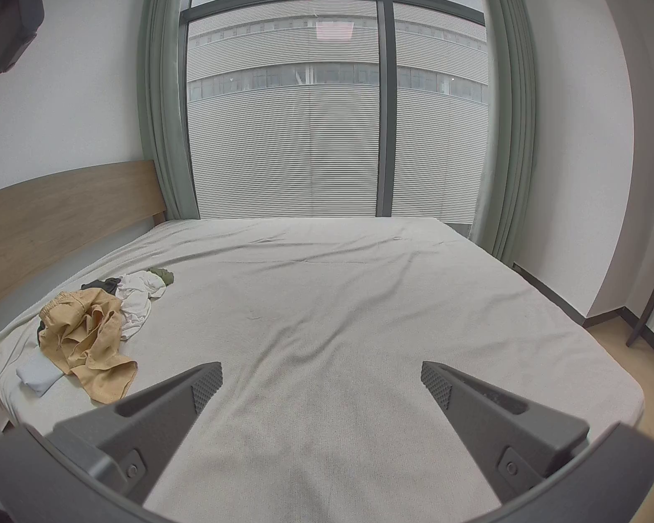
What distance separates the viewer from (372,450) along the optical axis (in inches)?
9.48

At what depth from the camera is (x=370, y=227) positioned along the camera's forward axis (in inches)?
46.09

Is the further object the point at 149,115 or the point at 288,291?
the point at 149,115

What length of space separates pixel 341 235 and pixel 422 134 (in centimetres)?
90.3

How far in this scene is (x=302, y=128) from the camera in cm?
128.8

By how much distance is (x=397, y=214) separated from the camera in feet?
4.687

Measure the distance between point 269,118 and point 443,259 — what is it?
1349 millimetres

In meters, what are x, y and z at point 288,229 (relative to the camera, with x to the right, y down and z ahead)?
(-0.209, -0.174, 1.143)

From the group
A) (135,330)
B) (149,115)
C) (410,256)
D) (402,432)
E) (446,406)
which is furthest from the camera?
(149,115)

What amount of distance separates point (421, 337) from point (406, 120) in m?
1.320

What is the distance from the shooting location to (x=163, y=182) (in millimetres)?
1238

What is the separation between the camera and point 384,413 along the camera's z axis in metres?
0.293

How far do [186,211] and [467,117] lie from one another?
2077 millimetres

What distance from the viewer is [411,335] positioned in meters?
0.443

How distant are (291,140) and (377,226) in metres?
0.816

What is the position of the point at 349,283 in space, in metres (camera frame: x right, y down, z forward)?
(0.068, 0.065, 0.645)

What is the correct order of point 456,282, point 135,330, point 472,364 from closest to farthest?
point 472,364, point 135,330, point 456,282

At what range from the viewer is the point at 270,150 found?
1.338 meters

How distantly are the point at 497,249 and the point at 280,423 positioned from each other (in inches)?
68.91

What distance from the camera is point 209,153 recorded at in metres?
1.320

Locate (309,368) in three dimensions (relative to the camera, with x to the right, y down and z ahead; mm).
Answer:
(-31, 197, 373)

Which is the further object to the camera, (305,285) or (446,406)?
(305,285)

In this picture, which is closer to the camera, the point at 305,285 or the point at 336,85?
the point at 305,285
